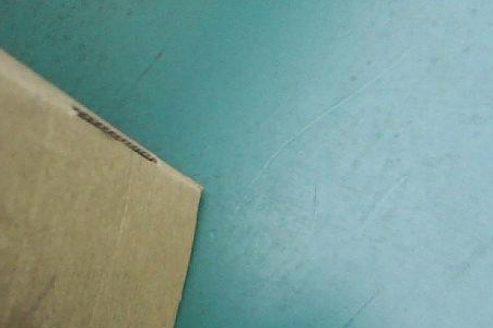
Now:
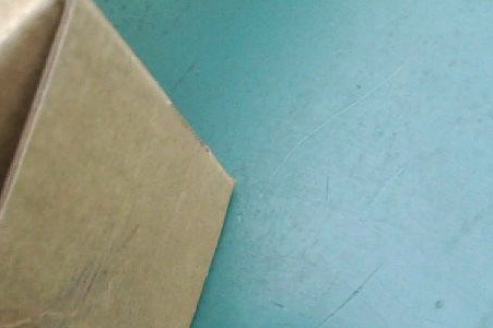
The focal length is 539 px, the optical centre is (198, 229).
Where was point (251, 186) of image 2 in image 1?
[226, 197]
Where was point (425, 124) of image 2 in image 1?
[433, 123]
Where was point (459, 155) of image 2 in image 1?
[474, 161]
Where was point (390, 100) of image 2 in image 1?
[392, 93]
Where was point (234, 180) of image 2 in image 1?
[204, 190]
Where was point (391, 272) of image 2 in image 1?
[390, 302]
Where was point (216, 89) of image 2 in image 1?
[187, 81]
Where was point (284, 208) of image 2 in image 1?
[264, 223]
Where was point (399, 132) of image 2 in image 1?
[402, 133]
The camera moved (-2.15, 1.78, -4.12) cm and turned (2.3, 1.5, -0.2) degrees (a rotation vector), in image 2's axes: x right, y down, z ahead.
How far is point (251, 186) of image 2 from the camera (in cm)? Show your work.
Same point in image 1: (226, 197)
Lens distortion: small
With the camera's turn undone = (226, 197) rotated by (-2.3, -1.5, 0.2) degrees = (212, 219)
Disparity in x = 212 − 251 = -39 px
Pixels from centre = 212 − 198 = 14 px
Depth = (focal length × move right − pixels from centre × move ahead) ÷ disparity = (539 × (-2.15) − 14 × (-4.12)) ÷ (-39) = (-1158.85 − (-57.68)) ÷ (-39) = -1101.17 ÷ (-39) = 28.2 cm
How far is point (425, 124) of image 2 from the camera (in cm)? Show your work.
Same point in image 1: (433, 123)
Lens distortion: small
With the camera's turn undone = (433, 123) rotated by (-2.3, -1.5, 0.2) degrees = (415, 147)
Disparity in y = 147 − 124 = 23 px
Pixels from centre = 147 − 229 = -82 px
Depth = (focal length × move down − pixels from centre × move ahead) ÷ disparity = (539 × 1.78 − (-82) × (-4.12)) ÷ 23 = (959.42 − 337.84) ÷ 23 = 621.58 ÷ 23 = 27.0 cm
